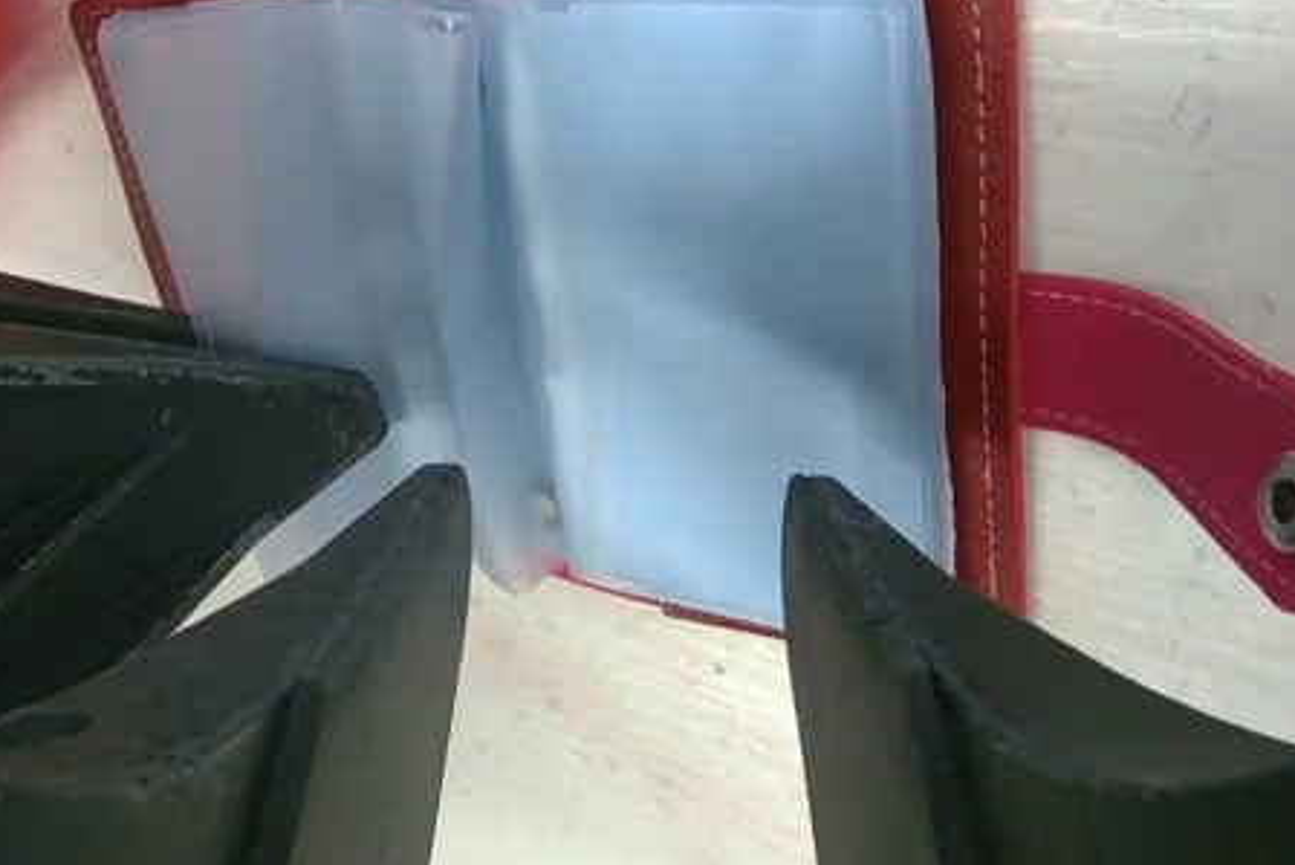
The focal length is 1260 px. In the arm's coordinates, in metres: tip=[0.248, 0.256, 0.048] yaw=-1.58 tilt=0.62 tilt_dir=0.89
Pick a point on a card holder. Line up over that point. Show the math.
Card holder: at (646, 253)
Where the gripper would land: (742, 365)
Offset right in the image ≈ -0.016 m
Offset up in the image ≈ 0.013 m
Image right, in the arm's axes = (cos(yaw), sin(yaw)) = (cos(-1.58), sin(-1.58)) = (-0.009, -1.000)
Image up, in the arm's axes = (-sin(yaw), cos(yaw)) = (1.000, -0.009)
Move = offset right × image right + offset up × image up = -0.016 × (-0.009, -1.000) + 0.013 × (1.000, -0.009) = (0.013, 0.016) m
New position = tip + move = (0.248, 0.256) + (0.013, 0.016) = (0.261, 0.272) m
Length of the move = √(0.013² + 0.016²) = 0.021 m
Already lined up (within 0.02 m)? 0.021 ≥ 0.02, so no
